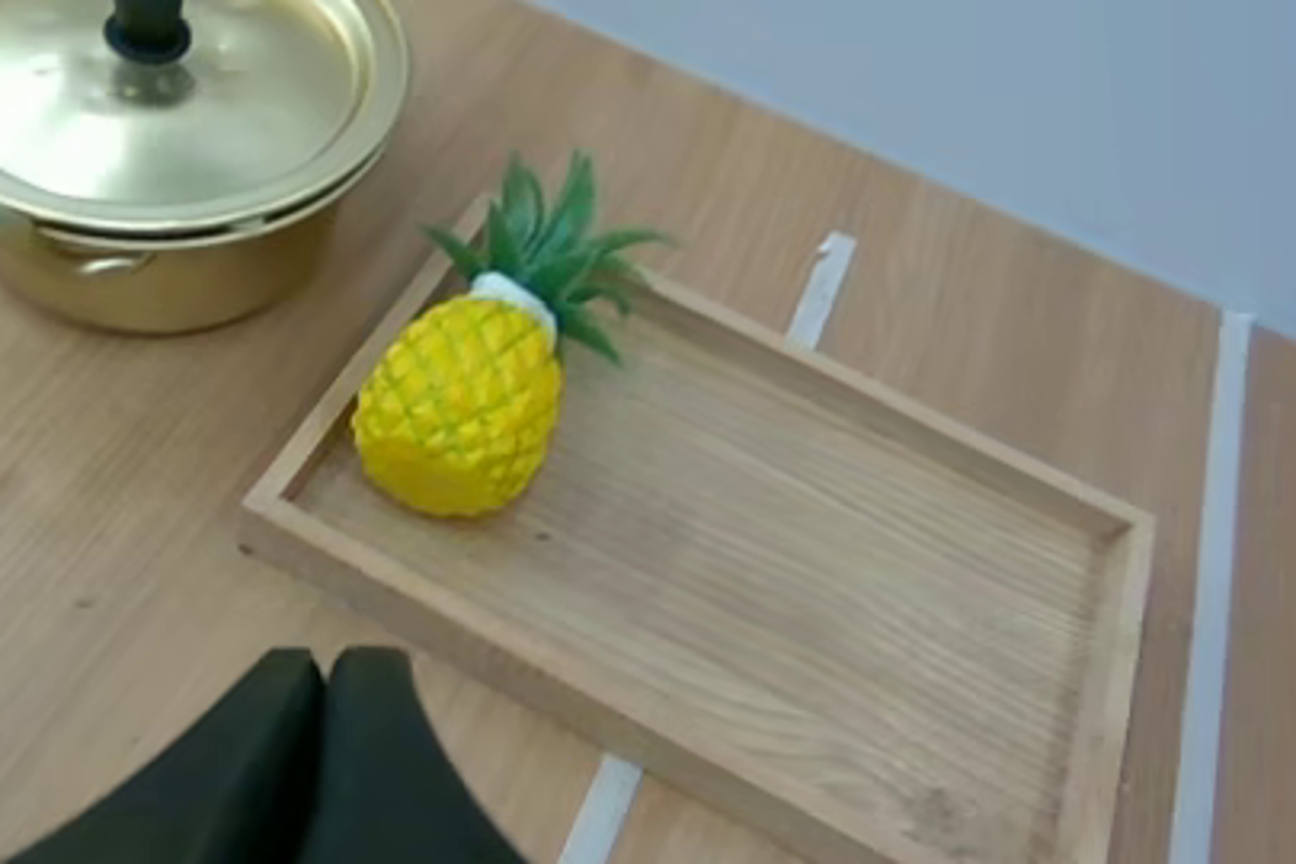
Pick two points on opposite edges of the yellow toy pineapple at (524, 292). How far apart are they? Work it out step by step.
True span ~ 12.2 cm
Opposite edges: (428, 511), (584, 156)
Span in pixels = sqrt((584 - 428)**2 + (511 - 156)**2) = 388 px
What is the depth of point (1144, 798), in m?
0.380
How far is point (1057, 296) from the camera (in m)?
0.512
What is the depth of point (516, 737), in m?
0.361
